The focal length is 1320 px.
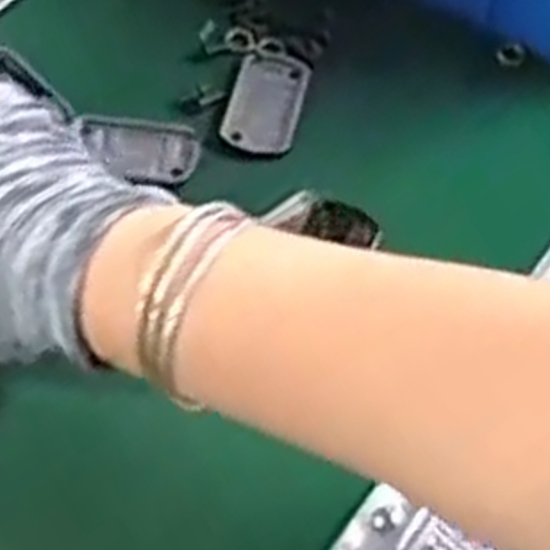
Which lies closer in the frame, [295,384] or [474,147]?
[295,384]

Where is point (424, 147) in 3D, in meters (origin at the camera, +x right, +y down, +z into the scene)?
(0.059, -0.051, 0.523)

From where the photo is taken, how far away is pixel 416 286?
366mm

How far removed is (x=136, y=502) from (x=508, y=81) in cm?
24.3

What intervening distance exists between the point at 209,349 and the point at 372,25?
0.23 meters

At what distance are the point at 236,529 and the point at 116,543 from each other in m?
0.04

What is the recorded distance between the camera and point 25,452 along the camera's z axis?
0.44 m

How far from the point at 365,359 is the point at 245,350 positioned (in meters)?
0.03

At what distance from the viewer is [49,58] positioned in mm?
541

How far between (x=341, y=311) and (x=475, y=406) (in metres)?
0.04

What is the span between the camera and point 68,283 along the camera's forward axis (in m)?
0.39

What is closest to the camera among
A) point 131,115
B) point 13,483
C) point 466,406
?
point 466,406

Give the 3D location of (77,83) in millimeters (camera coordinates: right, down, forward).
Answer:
(-80, -78, 535)

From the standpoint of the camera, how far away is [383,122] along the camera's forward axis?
52.7 cm

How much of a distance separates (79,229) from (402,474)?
117mm

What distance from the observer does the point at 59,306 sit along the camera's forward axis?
0.39 metres

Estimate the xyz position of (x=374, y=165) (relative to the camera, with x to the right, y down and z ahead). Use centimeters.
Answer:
(3.9, -4.3, 51.4)

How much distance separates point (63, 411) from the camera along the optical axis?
1.448ft

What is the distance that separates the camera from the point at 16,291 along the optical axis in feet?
1.28

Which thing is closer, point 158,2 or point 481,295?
point 481,295

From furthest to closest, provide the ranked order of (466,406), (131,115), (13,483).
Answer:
(131,115), (13,483), (466,406)

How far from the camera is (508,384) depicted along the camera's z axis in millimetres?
347

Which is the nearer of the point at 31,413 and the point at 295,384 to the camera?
the point at 295,384
